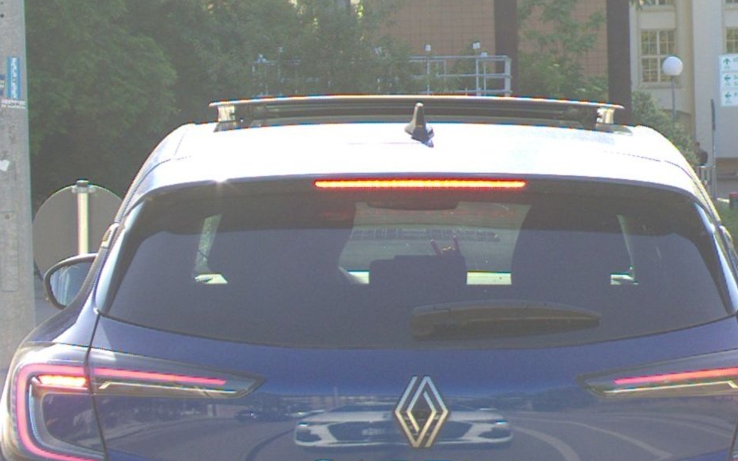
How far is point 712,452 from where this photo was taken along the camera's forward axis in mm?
4934

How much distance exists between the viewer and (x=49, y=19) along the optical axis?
52.9 meters

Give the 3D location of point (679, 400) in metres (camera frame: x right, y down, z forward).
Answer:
(0.57, 0.31, 4.97)

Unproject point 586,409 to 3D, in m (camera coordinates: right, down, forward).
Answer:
(0.39, 0.32, 4.92)

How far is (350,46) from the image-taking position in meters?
41.2

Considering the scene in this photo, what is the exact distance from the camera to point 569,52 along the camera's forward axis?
2506 inches

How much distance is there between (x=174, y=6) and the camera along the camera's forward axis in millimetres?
64112

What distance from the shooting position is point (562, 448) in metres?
4.85

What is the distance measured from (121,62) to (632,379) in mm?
49030

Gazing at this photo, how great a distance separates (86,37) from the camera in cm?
5646

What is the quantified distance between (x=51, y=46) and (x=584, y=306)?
57430 millimetres

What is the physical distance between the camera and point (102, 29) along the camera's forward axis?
52870mm

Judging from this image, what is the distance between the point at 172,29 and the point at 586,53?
1100 centimetres

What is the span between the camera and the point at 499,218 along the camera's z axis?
5.19m

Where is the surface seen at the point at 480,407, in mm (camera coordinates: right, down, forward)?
(199, 313, 4867)
